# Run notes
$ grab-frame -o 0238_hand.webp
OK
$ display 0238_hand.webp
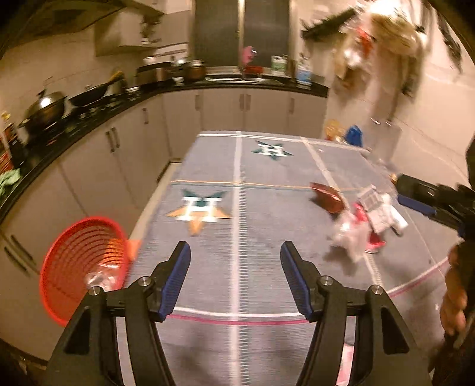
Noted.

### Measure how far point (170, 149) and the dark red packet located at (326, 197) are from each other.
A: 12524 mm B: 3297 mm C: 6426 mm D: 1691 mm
D

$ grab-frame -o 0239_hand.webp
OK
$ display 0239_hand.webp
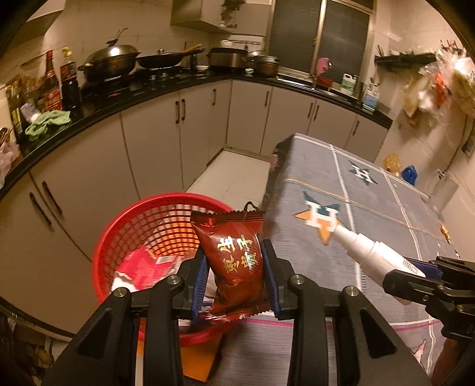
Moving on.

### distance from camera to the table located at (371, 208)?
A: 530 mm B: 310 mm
B

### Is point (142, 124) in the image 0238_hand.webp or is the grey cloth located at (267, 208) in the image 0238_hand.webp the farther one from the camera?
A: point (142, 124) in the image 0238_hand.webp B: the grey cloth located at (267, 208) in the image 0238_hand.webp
A

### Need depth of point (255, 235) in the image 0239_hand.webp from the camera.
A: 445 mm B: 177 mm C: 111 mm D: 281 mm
C

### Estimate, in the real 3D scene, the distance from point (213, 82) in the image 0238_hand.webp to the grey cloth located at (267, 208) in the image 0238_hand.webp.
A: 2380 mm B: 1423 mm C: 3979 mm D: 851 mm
B

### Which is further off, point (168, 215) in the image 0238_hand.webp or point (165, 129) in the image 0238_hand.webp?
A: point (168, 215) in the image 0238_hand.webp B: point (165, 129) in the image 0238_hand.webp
B

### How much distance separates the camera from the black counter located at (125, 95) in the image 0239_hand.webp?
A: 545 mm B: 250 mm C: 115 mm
A

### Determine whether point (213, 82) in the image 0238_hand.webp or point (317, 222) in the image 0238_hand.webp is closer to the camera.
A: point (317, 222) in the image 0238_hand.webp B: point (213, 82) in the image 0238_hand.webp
A

